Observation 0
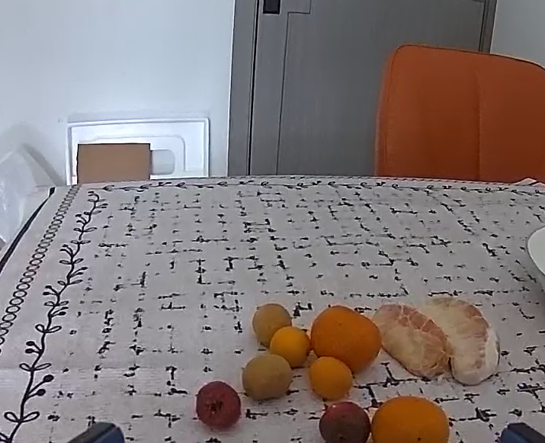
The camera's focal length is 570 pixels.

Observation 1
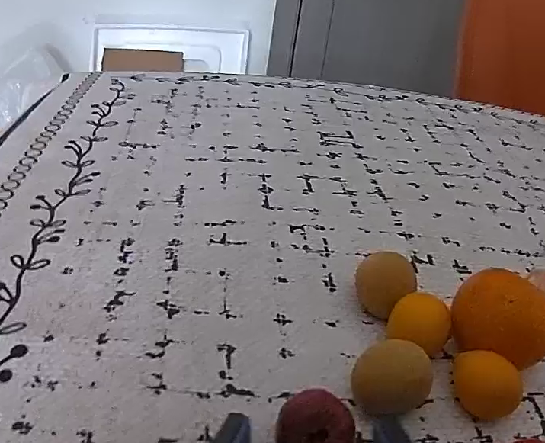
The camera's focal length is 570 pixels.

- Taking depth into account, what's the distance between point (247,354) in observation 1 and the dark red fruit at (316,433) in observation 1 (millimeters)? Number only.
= 51
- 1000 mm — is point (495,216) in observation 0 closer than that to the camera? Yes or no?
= Yes
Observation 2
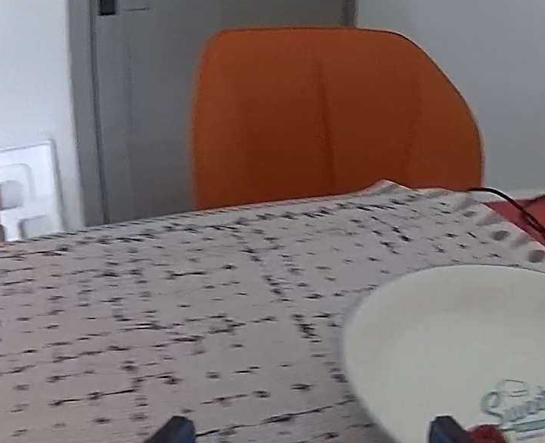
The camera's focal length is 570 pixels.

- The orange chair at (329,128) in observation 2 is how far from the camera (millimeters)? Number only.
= 848
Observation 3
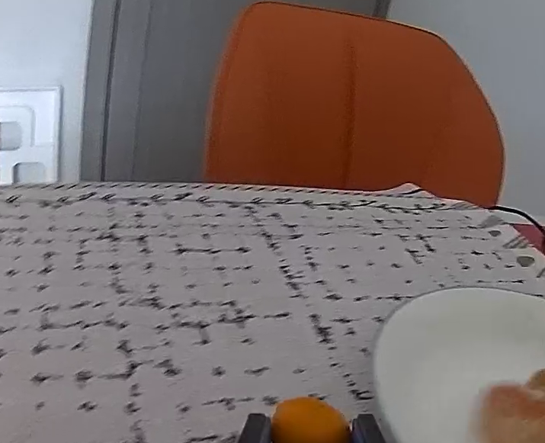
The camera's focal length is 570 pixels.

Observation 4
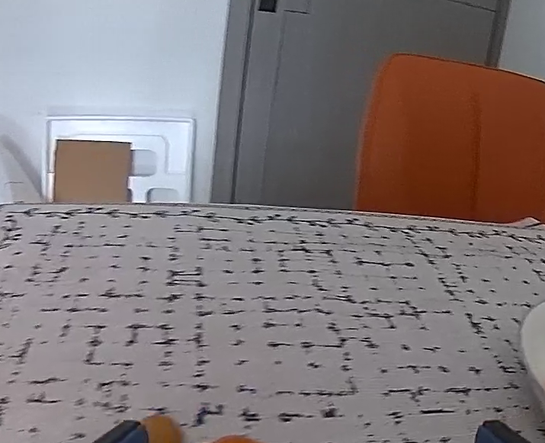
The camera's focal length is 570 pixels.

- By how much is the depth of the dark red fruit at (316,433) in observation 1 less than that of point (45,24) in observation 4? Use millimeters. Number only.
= 1408
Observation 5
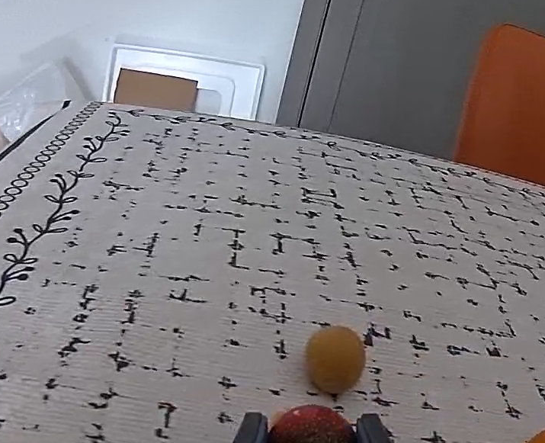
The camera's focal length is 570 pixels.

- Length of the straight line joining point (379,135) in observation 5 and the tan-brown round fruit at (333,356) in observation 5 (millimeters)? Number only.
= 1617
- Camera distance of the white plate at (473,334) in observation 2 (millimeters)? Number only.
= 328
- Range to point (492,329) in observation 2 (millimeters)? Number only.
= 332
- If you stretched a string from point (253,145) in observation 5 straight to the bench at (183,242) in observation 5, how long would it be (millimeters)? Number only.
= 177
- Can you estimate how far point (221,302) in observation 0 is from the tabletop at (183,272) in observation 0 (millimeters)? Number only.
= 58
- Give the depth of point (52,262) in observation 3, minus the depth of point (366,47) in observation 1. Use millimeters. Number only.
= -1347
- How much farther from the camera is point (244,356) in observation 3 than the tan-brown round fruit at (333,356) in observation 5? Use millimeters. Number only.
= 64
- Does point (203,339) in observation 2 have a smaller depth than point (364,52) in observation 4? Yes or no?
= Yes
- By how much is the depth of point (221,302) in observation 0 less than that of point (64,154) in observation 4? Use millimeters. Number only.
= 1266
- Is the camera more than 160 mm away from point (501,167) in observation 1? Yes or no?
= Yes
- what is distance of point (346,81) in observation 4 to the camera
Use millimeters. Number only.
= 1734
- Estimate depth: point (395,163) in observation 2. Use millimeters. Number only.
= 869
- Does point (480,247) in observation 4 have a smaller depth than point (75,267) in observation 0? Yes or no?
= No
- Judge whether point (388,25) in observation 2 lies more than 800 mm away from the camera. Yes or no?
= Yes
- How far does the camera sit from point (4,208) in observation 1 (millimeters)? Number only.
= 269
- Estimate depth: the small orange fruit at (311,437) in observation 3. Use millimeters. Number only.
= 134
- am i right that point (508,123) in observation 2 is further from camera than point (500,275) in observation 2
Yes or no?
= Yes
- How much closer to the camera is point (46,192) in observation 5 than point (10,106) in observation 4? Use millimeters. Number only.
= 1307
